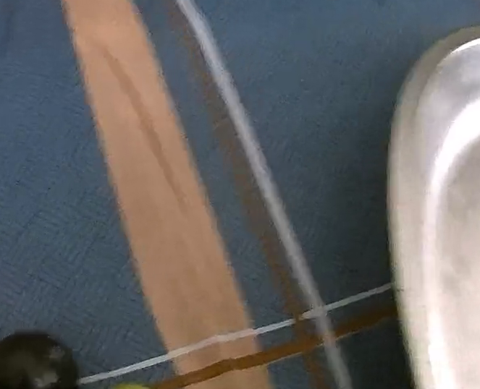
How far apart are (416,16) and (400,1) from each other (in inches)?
0.50

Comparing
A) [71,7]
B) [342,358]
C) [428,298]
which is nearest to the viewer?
[428,298]

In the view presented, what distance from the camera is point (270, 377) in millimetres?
116

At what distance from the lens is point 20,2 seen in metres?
0.174

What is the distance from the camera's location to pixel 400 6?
205 millimetres

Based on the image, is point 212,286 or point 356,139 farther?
point 356,139

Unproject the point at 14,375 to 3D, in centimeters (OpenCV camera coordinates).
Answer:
(-5.2, 4.2, 8.9)

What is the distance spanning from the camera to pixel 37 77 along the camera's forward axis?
151 mm

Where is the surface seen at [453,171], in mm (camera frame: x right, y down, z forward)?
(81, -12, 156)

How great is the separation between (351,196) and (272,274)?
40mm

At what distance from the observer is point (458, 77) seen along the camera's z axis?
14.9 centimetres

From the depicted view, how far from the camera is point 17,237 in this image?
123 millimetres

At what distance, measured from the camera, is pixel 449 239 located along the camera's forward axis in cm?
14.5

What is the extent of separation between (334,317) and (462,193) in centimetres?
7.4

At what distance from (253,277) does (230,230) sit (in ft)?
0.052

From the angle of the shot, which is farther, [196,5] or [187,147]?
[196,5]

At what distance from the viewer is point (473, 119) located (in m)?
0.164

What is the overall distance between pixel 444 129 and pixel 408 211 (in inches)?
2.34

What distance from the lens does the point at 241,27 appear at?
174 millimetres

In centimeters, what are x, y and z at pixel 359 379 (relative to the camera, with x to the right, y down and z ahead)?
(3.7, 5.2, 11.9)

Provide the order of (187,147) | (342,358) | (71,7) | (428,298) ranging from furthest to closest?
(71,7), (187,147), (342,358), (428,298)

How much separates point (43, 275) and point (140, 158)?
0.156 feet

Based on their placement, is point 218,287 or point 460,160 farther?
point 460,160
